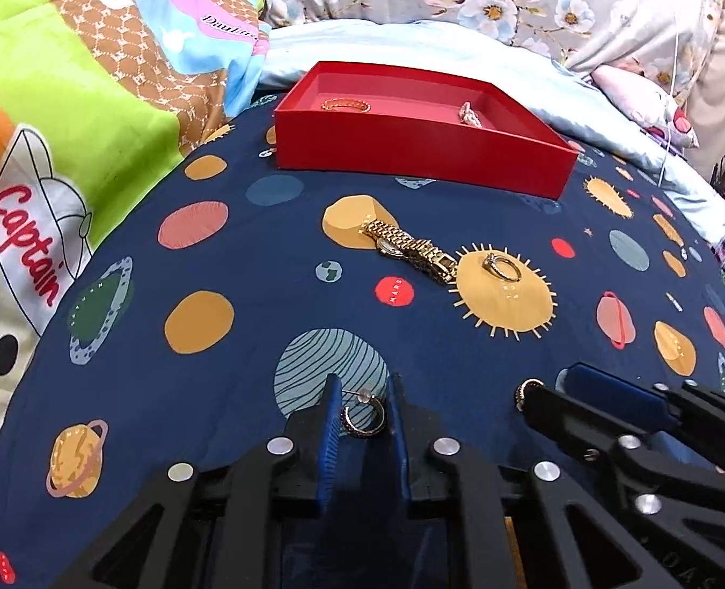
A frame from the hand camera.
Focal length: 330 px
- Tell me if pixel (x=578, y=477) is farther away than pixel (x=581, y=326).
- nope
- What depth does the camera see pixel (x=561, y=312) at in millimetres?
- about 164mm
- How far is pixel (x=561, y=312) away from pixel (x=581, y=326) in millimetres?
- about 16mm
